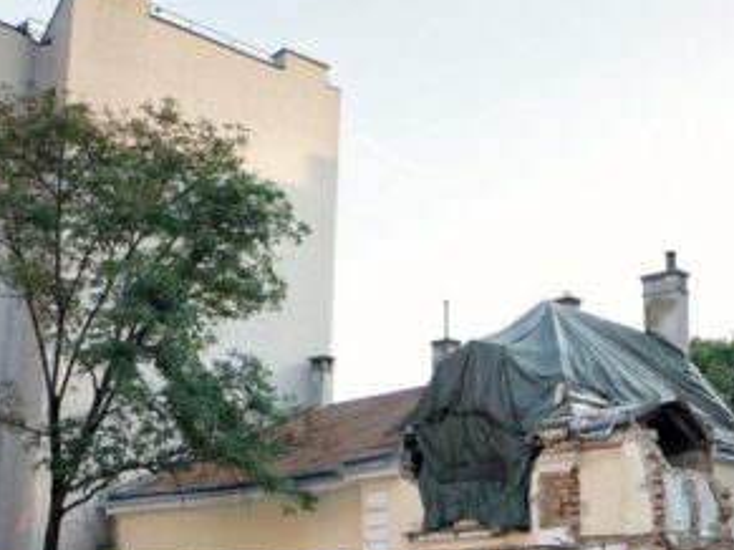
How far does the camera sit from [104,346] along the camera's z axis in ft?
62.6

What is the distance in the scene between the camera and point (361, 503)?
20.4m

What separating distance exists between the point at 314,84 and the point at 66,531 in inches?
582

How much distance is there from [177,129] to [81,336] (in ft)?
14.0

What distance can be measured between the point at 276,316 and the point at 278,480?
10775 millimetres

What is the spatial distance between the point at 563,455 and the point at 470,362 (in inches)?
101

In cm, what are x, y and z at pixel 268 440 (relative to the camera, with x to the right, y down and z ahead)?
(-176, 303, 2035)

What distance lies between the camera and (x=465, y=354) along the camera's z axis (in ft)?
59.2

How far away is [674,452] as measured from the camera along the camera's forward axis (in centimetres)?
1737

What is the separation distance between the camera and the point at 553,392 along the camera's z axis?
16905mm

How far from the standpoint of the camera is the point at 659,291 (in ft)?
79.0

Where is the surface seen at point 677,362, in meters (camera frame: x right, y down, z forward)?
(6.57, 1.83, 22.97)

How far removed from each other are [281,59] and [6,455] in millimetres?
13496

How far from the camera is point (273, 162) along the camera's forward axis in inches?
1267

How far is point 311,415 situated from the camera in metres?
24.0

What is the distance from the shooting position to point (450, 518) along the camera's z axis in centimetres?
1754

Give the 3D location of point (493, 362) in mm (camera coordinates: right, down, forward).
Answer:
(2024, 1397, 17620)
